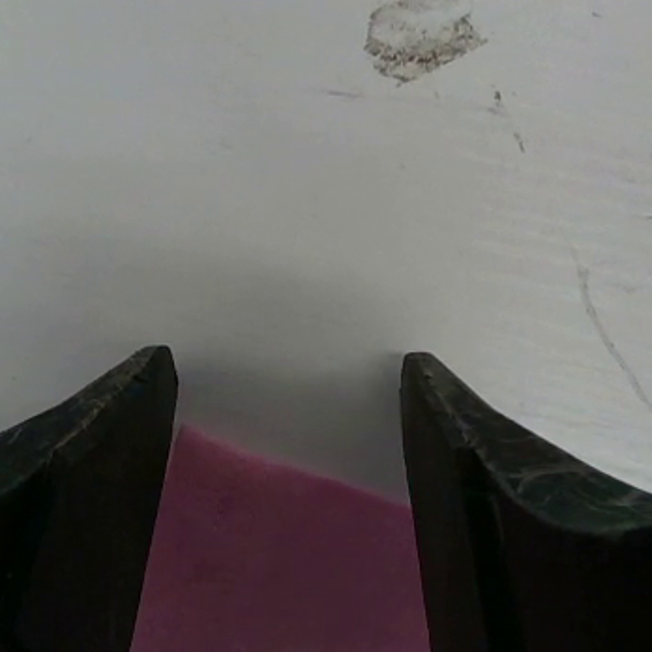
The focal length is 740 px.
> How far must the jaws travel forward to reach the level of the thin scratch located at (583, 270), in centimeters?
2.0
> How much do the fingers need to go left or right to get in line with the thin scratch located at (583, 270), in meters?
0.063 right
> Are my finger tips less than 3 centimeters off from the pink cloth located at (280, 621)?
No
